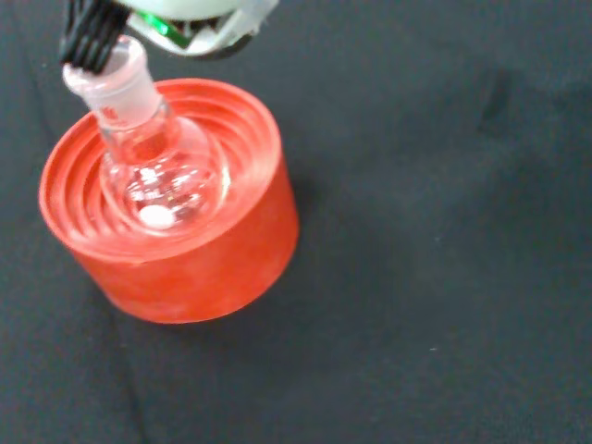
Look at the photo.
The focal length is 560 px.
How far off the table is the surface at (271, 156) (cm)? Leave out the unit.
4.7
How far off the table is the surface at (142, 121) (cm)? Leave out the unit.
7.6
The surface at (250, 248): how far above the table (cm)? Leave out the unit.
3.1
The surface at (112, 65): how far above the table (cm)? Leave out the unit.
9.7
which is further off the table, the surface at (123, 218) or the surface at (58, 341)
surface at (123, 218)
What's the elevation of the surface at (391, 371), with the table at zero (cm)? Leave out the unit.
0.0
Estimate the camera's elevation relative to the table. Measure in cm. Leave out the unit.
20.1
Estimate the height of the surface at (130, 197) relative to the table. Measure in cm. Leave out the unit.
4.7
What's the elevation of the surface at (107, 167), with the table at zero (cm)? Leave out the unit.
5.4
